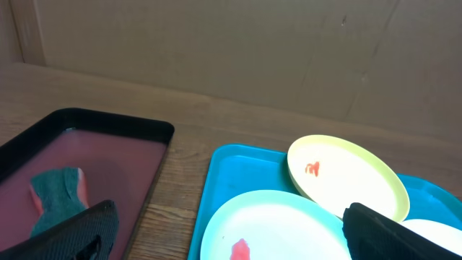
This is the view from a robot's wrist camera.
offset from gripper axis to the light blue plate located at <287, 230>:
69 mm right / 165 mm down
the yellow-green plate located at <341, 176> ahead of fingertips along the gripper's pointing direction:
250 mm
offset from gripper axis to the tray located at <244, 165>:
20 mm right / 148 mm down
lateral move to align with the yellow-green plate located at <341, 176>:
184 mm right
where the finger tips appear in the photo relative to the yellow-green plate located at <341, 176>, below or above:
below
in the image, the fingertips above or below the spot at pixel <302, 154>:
below
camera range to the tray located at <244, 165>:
386 mm
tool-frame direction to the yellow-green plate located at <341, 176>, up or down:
down
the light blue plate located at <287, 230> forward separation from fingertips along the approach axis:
135 mm
